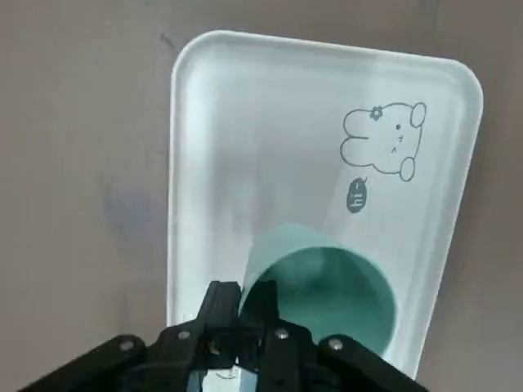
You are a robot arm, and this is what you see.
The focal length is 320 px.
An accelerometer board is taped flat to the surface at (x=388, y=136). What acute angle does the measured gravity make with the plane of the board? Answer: 89 degrees.
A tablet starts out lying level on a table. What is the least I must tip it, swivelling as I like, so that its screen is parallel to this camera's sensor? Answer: 15 degrees.
